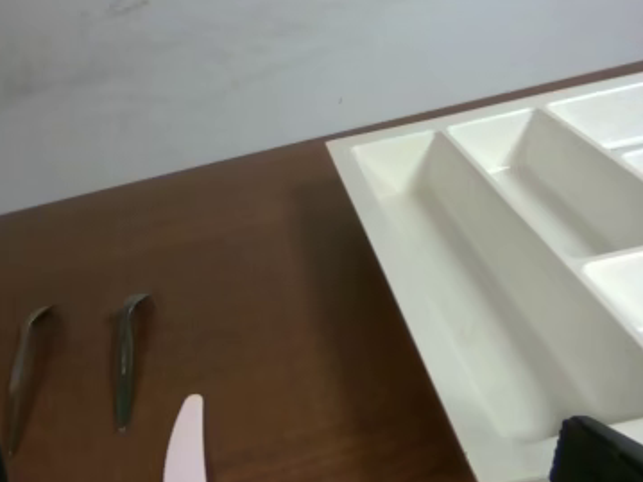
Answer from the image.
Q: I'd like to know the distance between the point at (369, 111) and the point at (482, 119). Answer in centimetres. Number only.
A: 16.7
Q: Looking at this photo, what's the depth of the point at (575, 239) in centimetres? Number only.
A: 40.5
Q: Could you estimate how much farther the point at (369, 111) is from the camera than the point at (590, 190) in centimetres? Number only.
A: 20.9
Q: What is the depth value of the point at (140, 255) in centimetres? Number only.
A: 47.8
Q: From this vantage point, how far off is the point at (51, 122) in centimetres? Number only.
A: 54.9
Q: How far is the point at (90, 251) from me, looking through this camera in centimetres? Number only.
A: 49.4
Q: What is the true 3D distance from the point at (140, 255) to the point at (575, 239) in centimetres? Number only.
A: 33.1
